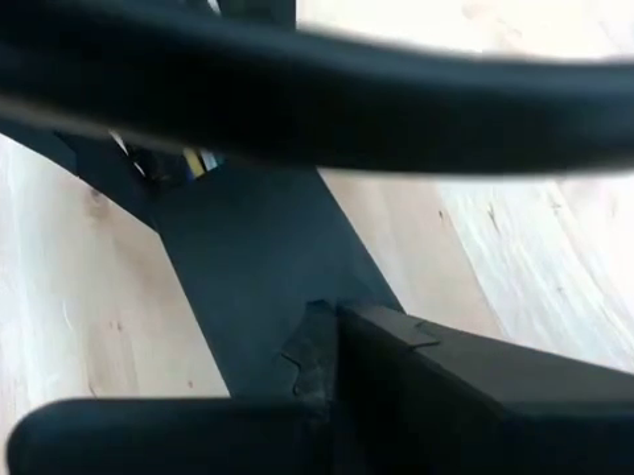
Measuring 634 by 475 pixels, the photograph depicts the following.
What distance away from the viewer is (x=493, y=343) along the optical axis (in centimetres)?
6.6

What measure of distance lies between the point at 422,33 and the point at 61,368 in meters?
0.210

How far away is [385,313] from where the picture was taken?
91 millimetres

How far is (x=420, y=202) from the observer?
173 mm

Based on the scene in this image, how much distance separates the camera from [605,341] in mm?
153

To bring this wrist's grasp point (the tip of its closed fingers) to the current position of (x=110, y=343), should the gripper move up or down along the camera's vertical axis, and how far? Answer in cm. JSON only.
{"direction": "down", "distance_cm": 2.3}

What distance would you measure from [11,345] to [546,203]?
8.62 inches

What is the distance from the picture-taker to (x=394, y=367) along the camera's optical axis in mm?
68

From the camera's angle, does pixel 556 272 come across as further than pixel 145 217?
Yes

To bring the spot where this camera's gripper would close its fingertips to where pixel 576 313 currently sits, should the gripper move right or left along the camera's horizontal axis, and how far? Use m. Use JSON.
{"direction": "right", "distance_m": 0.087}

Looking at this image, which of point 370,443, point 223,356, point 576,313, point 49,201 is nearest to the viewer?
point 370,443

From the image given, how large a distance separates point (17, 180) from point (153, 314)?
9.5 centimetres

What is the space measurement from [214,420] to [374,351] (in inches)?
1.74

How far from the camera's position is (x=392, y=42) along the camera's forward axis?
0.647ft

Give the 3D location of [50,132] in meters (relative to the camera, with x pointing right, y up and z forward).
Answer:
(-0.070, 0.028, 0.109)

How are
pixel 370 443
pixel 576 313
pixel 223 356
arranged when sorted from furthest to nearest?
pixel 576 313
pixel 223 356
pixel 370 443

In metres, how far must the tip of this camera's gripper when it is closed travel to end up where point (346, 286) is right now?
0.008

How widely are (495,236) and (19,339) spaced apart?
7.59 inches

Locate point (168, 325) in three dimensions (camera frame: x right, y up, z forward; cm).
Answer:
(-5.8, -3.4, 16.4)

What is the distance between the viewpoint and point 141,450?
0.117 ft

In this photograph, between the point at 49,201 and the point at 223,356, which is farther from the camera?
the point at 49,201

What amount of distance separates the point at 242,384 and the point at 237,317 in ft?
0.057

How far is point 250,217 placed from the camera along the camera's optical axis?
0.123 m

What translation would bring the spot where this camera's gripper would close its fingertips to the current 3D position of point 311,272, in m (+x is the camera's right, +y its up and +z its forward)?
(-0.007, 0.009, 0.007)

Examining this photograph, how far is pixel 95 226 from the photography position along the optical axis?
0.178 metres

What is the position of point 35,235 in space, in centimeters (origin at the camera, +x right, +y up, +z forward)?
(-12.3, 0.1, 17.9)
